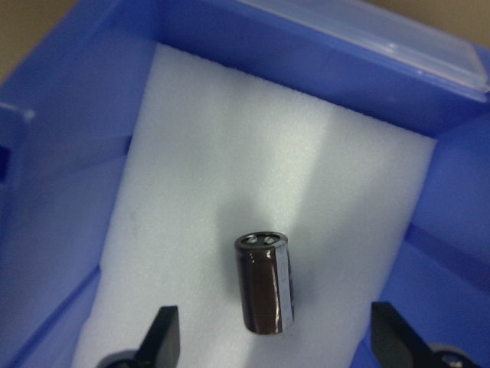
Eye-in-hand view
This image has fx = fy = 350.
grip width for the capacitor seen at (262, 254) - 3.1 centimeters
